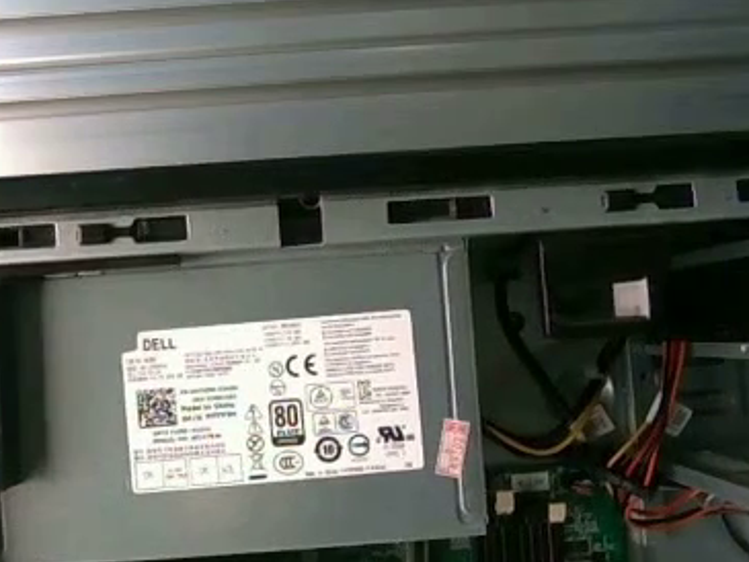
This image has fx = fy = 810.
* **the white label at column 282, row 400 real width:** 1.6 in
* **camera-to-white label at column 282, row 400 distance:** 8.4 in
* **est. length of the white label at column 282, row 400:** 3.0 in
